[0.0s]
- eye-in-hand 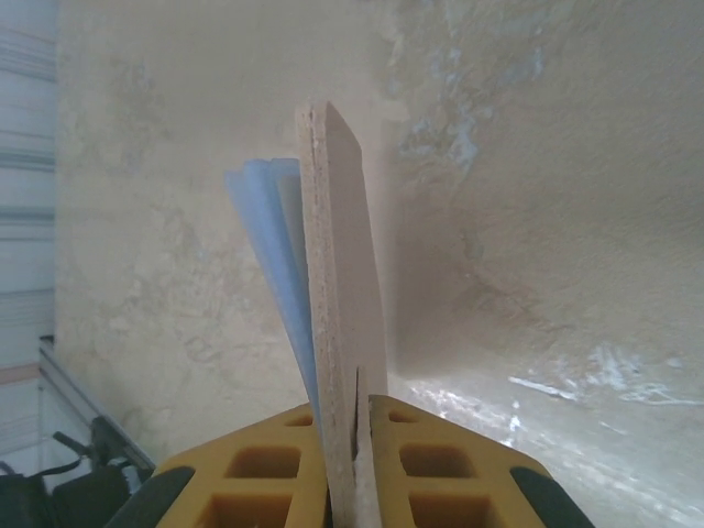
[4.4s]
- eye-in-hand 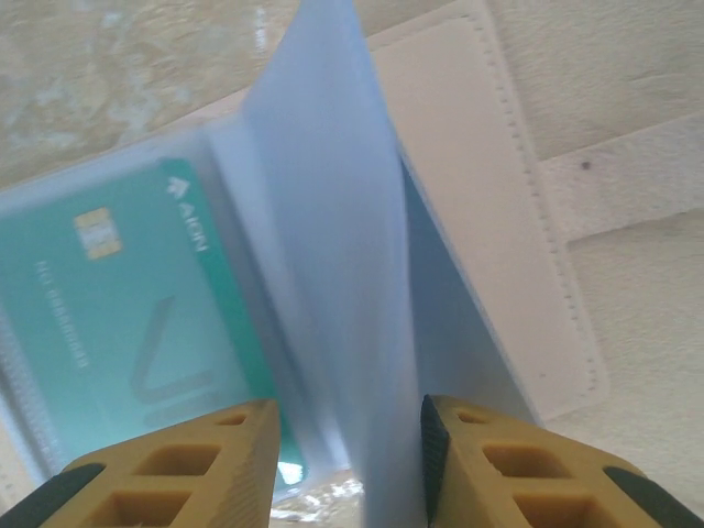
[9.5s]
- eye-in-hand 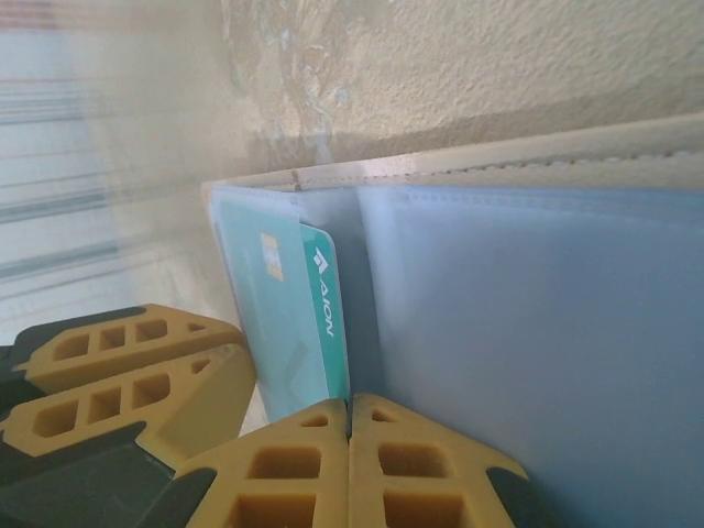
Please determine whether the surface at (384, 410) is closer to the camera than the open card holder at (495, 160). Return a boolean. false
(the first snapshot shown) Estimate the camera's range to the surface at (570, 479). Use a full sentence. The depth of the surface at (570, 479) is 17.2cm.
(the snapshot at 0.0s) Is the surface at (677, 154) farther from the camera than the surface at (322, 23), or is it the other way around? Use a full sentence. In terms of distance to the camera, between the surface at (677, 154) and the surface at (322, 23) the larger belongs to the surface at (322, 23).
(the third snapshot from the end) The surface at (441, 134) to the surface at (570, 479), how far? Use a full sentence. As the crow flies, the surface at (441, 134) to the surface at (570, 479) is 15.5cm.
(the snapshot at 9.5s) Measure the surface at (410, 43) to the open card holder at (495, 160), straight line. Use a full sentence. In the real scene, the surface at (410, 43) and the open card holder at (495, 160) are separated by 2.4cm, point to point.
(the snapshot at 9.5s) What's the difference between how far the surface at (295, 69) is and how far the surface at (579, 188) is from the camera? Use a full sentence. The depth of the surface at (295, 69) minus the depth of the surface at (579, 188) comes out to 4.6cm.
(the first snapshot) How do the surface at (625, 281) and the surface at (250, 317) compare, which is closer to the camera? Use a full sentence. Of the surface at (625, 281) and the surface at (250, 317), the lower depth value goes to the surface at (625, 281).
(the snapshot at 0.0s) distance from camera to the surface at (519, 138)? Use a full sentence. The photo places the surface at (519, 138) at a depth of 17.7cm.
